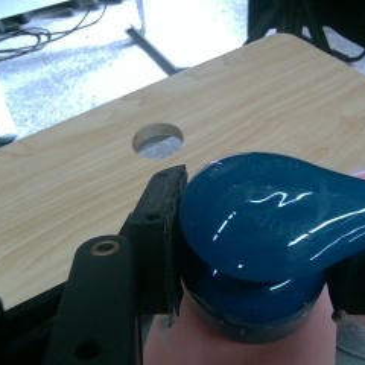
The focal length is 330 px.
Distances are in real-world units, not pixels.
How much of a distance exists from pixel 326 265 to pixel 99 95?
1.45 m

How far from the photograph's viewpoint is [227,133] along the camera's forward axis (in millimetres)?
325

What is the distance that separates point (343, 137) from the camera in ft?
1.01

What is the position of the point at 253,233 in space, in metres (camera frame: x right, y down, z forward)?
(0.016, 0.012, 0.073)

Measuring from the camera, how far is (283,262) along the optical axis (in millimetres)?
70

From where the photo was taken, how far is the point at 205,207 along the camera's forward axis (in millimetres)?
80

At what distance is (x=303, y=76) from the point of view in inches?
14.67

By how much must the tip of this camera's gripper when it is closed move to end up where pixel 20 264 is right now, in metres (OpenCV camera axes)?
(-0.141, 0.053, 0.145)

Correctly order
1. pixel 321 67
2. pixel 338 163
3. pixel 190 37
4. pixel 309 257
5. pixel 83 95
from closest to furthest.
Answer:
pixel 309 257
pixel 338 163
pixel 321 67
pixel 83 95
pixel 190 37

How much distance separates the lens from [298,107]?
340 millimetres

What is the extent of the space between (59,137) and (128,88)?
1149mm

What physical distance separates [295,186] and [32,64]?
1787 mm

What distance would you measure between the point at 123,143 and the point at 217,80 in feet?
0.45

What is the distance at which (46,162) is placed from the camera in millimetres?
323

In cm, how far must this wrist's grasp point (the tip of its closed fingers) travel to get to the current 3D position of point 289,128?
23.5

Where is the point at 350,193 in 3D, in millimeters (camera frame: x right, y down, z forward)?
(40, 3, 74)

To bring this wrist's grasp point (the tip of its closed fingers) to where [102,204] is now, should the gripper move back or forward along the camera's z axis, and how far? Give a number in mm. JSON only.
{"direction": "forward", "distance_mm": 173}

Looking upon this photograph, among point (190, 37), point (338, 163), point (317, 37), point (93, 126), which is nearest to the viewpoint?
point (338, 163)

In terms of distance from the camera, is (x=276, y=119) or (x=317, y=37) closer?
(x=276, y=119)

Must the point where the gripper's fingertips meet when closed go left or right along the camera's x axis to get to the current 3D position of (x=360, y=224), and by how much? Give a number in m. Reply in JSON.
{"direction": "right", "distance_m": 0.019}

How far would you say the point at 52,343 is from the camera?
0.168 feet

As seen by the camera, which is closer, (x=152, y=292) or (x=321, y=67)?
(x=152, y=292)

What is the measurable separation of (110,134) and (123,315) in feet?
0.98

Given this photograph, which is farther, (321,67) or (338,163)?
(321,67)

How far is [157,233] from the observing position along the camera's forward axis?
77 millimetres

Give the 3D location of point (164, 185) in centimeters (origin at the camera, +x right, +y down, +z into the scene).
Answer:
(-0.5, 0.1, 9.5)

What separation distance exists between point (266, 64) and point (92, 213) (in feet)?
0.88
